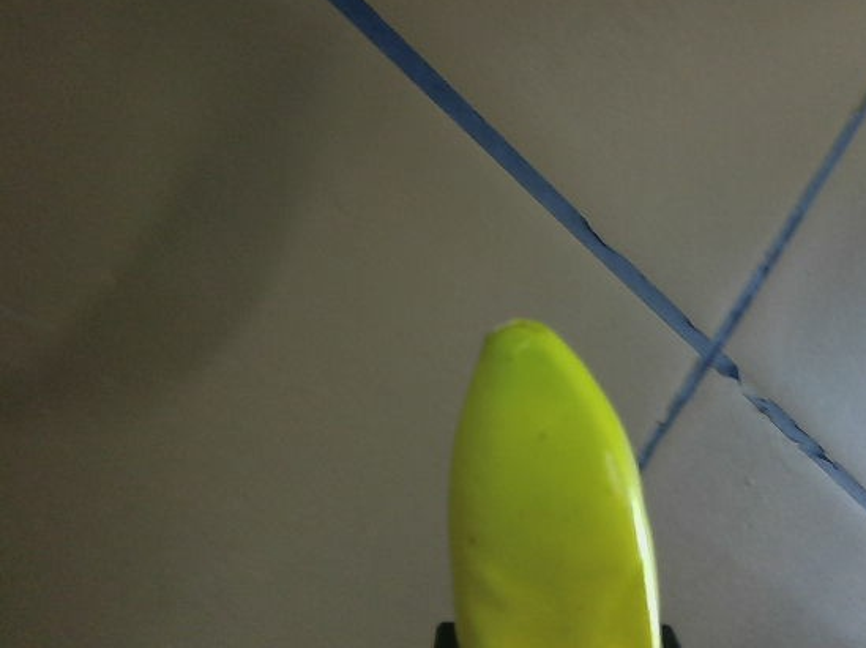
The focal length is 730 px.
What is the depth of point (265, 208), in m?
0.29
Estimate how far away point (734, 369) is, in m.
0.41
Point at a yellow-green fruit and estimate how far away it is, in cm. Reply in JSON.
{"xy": [548, 521], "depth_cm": 12.8}
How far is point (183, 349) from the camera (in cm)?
28.1
